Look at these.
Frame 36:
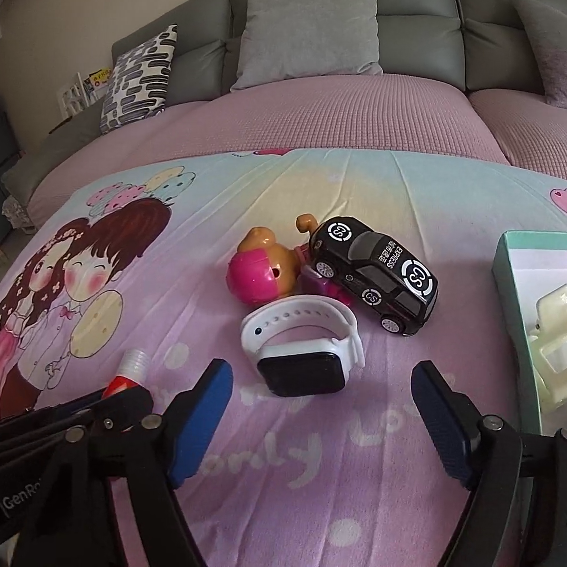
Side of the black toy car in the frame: right.
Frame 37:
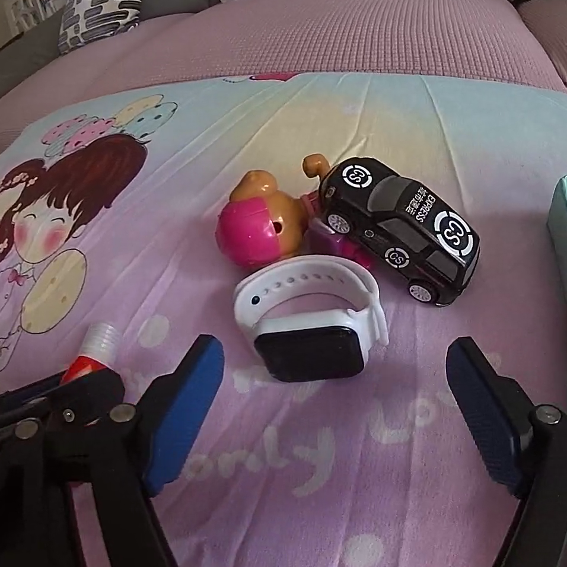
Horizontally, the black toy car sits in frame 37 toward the right.
